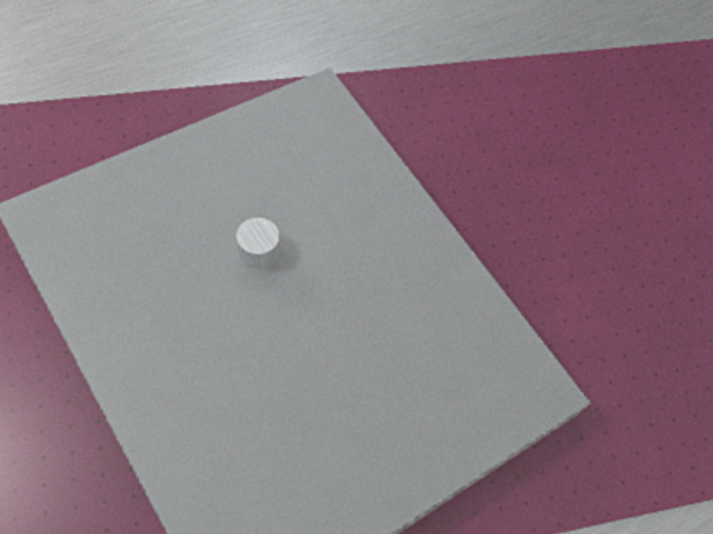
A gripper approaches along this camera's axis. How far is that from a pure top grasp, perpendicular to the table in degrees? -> 30
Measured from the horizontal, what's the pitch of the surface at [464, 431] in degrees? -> 0
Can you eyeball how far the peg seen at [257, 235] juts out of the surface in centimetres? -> 1.3
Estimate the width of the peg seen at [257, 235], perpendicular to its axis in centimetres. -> 1.7
